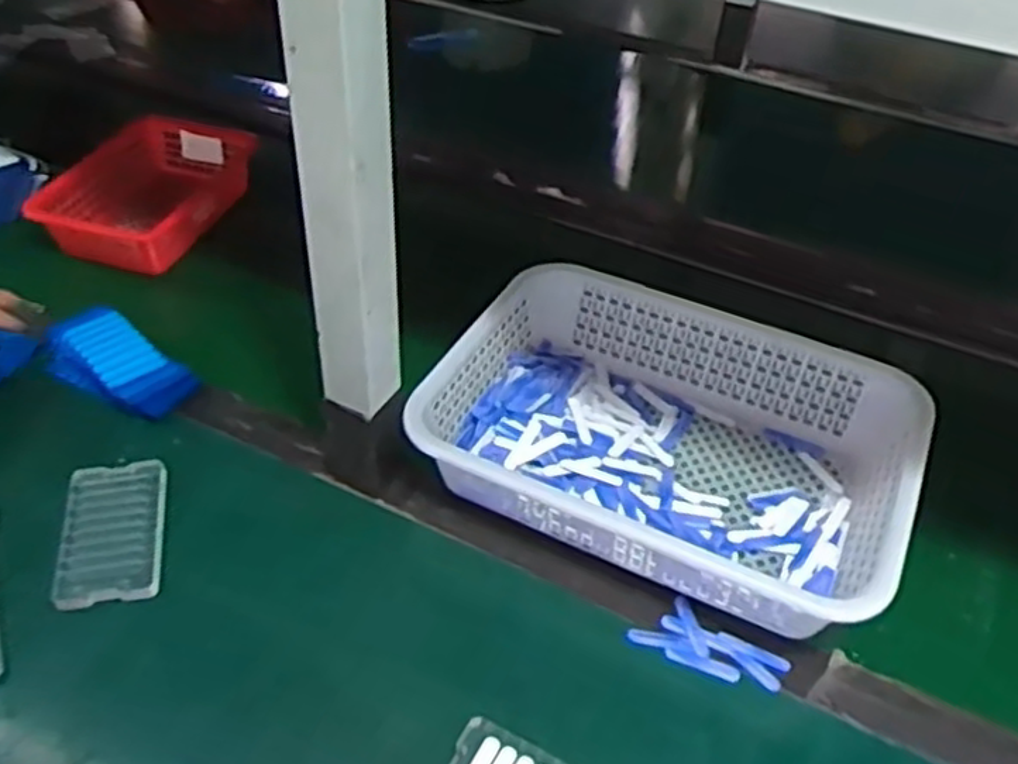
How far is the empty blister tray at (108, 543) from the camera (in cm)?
64.6
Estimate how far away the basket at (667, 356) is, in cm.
71.8
